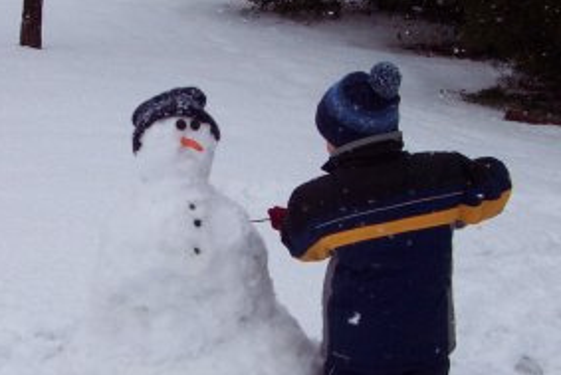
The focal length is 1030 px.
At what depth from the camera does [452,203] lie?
2786 mm

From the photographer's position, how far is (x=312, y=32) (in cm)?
1024

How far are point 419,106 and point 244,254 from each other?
5122 millimetres

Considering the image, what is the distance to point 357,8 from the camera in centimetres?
1175

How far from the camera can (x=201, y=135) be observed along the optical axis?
284 centimetres

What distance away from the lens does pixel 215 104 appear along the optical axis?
23.1ft

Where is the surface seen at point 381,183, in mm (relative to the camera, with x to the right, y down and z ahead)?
(260, -9, 2728)

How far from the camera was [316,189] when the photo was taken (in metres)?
2.76

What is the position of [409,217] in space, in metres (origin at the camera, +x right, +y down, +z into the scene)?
(0.33, 0.08, 2.74)

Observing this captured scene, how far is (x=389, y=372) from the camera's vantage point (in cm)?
281

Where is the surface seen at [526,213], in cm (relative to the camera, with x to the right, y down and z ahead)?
(126, 14, 548)

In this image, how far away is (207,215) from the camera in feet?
9.03

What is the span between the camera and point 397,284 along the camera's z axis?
278cm
